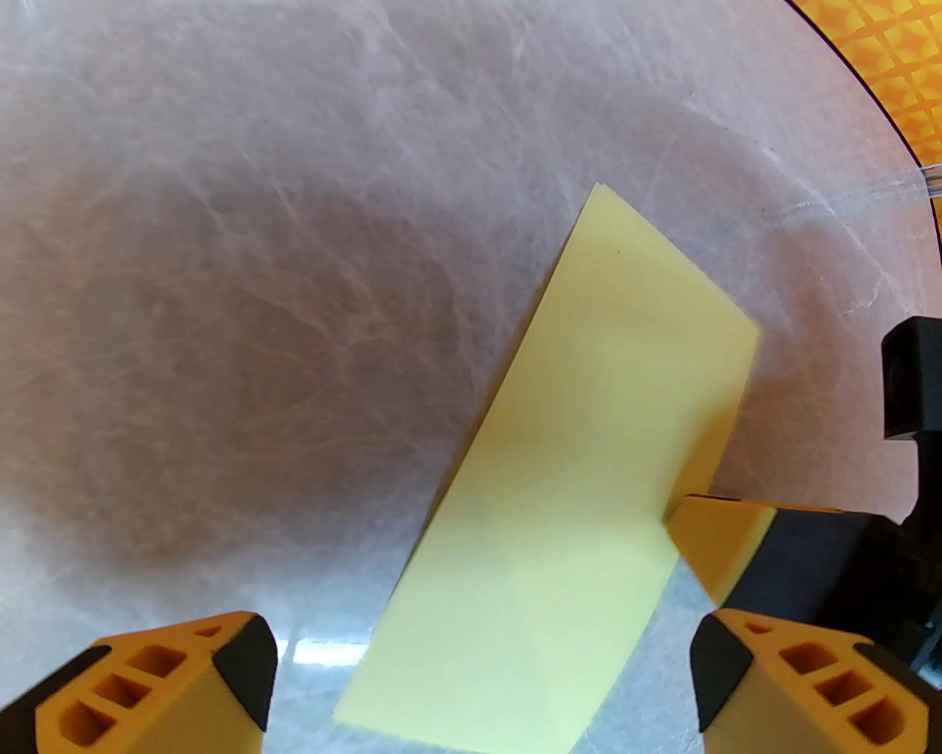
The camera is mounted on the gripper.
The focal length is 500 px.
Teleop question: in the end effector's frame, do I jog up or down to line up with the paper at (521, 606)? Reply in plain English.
To aim directly at the paper at (521, 606), the end effector must shift, in its own frame, down.
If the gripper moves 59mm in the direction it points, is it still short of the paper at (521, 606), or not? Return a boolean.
False
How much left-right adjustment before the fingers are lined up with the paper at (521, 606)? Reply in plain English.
Measured left/right from the fingertips, the paper at (521, 606) sits 2.3cm right.
